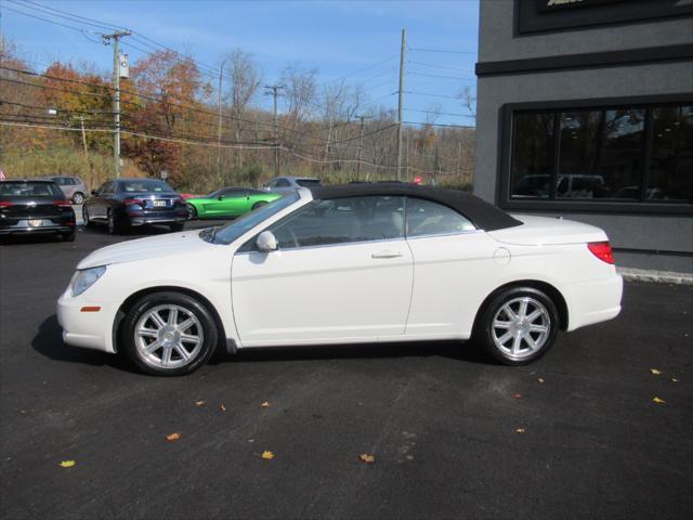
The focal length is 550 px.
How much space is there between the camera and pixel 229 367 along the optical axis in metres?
4.60

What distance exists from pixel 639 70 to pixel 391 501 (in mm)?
8044

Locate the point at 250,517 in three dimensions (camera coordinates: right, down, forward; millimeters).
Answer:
(-457, 1226, 2635)

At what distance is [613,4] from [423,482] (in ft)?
27.2

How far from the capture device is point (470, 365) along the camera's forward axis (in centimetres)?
463

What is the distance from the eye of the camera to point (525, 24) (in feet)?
29.4

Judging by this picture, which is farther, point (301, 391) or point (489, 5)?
point (489, 5)

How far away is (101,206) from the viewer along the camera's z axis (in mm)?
15875

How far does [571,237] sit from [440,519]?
292 cm

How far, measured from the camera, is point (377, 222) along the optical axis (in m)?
4.54

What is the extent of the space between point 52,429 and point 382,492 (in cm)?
221

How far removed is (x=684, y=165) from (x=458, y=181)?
171 ft

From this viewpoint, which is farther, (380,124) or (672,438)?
(380,124)

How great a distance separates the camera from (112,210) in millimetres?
14922

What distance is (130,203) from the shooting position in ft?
47.6

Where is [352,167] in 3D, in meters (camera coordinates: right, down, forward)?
(0.75, -11.60, 69.25)

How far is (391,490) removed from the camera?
2848 mm

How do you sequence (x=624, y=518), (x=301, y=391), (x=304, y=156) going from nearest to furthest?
(x=624, y=518)
(x=301, y=391)
(x=304, y=156)

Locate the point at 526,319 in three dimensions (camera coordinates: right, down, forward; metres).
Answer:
(1.50, 0.49, 4.60)

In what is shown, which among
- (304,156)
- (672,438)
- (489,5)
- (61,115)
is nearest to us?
(672,438)

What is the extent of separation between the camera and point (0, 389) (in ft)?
13.9

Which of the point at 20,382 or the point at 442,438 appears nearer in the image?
the point at 442,438

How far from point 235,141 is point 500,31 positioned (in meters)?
48.5
